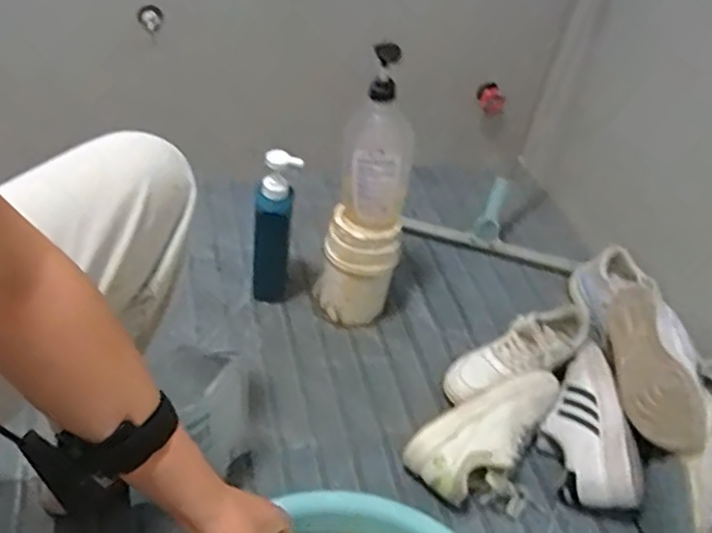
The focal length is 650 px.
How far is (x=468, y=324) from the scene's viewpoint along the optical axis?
109.3 cm

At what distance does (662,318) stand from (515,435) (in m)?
0.26

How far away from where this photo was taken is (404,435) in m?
0.92

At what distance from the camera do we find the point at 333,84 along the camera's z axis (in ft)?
4.10

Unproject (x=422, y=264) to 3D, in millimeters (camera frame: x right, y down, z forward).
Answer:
(113, -2, 1170)

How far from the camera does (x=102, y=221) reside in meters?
0.57

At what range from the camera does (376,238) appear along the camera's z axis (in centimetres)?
96.0

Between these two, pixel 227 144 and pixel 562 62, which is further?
pixel 227 144

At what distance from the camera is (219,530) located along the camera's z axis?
0.47 metres

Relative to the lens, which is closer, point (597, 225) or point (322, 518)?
point (322, 518)

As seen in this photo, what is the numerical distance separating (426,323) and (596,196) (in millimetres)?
424

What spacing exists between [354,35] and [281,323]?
0.54 meters

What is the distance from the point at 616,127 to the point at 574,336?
38.9cm

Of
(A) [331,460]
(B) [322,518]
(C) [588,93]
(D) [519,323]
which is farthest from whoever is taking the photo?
(C) [588,93]

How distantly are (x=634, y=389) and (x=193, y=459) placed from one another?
0.66 metres

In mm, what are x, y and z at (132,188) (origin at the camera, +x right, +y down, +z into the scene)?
(-206, -72, 584)

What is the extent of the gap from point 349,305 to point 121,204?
0.51 metres

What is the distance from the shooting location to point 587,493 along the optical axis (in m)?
0.85

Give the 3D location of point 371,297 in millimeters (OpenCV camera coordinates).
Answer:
(23, 51, 1061)

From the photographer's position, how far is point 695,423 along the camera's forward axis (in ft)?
2.75

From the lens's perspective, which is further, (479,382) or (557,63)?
(557,63)

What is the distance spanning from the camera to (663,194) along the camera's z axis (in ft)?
3.78

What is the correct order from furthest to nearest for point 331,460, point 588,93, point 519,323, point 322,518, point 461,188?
point 461,188
point 588,93
point 519,323
point 331,460
point 322,518
